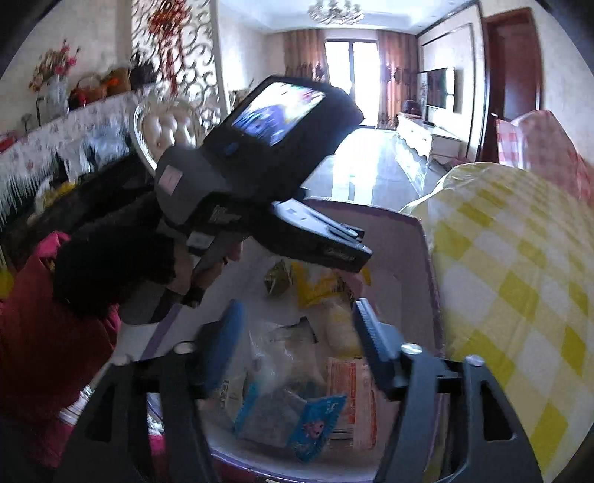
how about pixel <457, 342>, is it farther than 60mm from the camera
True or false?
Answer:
True.
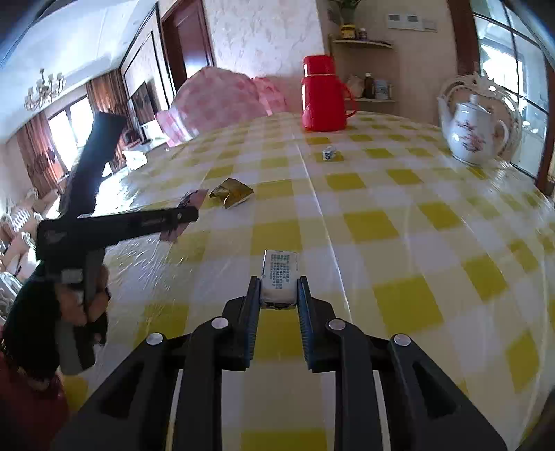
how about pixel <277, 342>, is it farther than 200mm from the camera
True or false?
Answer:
False.
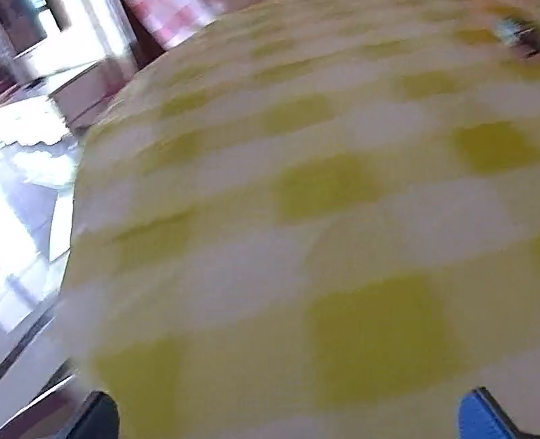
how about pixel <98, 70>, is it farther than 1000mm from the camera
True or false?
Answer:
True.
